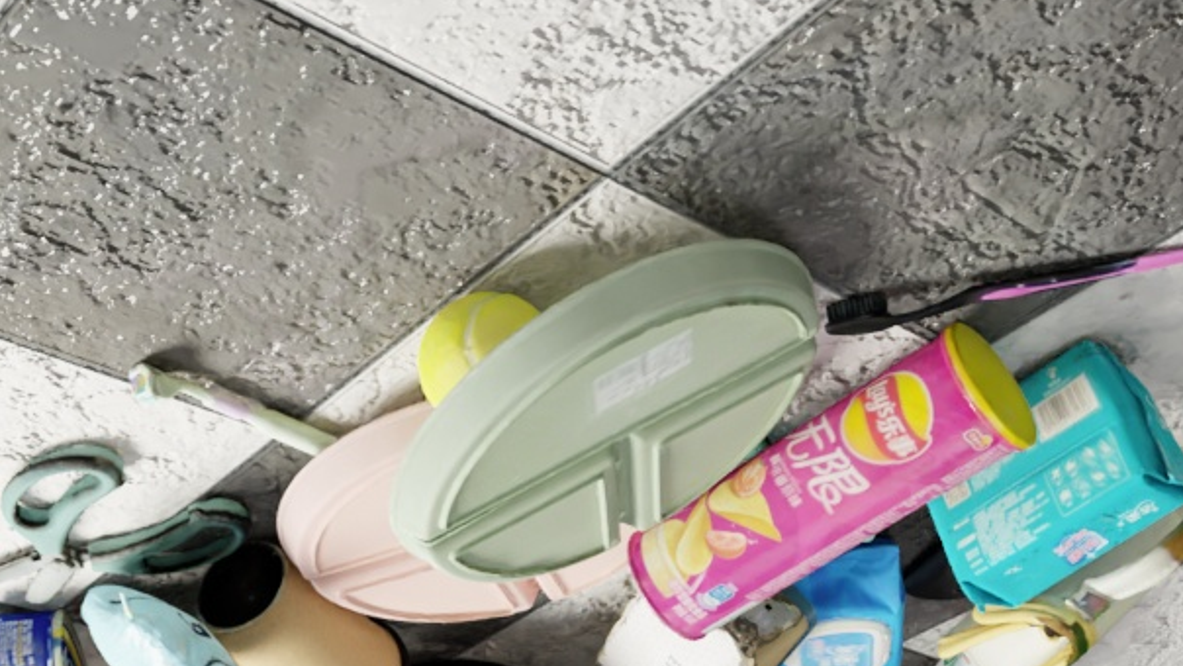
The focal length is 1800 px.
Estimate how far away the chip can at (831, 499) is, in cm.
92.4
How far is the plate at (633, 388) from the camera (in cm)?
84.5
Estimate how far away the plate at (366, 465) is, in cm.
97.9
